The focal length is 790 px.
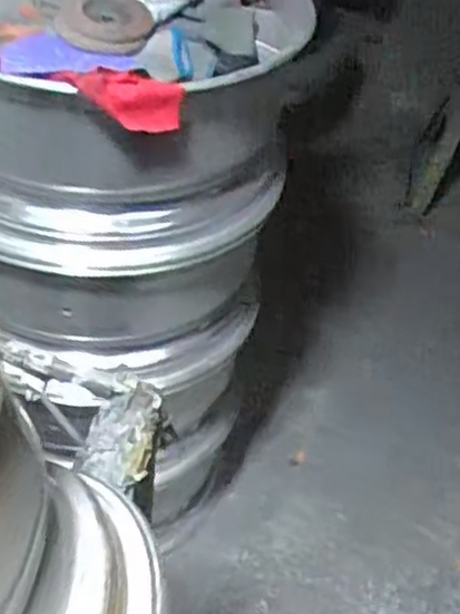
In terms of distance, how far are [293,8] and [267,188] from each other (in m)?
0.218

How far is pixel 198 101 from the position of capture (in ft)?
2.531

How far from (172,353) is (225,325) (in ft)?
0.294

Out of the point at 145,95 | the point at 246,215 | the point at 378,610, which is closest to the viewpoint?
the point at 145,95

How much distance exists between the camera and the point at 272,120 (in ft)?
2.902

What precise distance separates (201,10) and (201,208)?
21.8cm

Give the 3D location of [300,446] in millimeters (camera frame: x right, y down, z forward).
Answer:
(132, 262, 1484)

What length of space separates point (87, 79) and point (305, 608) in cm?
89.8

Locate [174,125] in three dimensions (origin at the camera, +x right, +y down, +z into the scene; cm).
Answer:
(-5.4, -17.4, 76.3)

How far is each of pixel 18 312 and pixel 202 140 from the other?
0.980ft

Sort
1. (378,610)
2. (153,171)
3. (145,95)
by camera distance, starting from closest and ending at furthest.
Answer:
(145,95)
(153,171)
(378,610)

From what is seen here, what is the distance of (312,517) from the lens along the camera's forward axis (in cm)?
137.3

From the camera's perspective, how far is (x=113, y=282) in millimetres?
907

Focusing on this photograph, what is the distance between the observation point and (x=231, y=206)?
928 mm

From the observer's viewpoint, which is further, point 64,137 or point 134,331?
point 134,331

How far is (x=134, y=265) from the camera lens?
2.931 feet

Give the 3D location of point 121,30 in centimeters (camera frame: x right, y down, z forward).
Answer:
(-11.1, -28.4, 81.8)

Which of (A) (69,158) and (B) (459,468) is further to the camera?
(B) (459,468)

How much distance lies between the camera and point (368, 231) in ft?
6.545

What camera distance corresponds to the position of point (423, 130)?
71.76 inches

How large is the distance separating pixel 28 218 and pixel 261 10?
1.219ft

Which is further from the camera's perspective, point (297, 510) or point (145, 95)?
point (297, 510)

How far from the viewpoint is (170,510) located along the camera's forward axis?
1313 millimetres
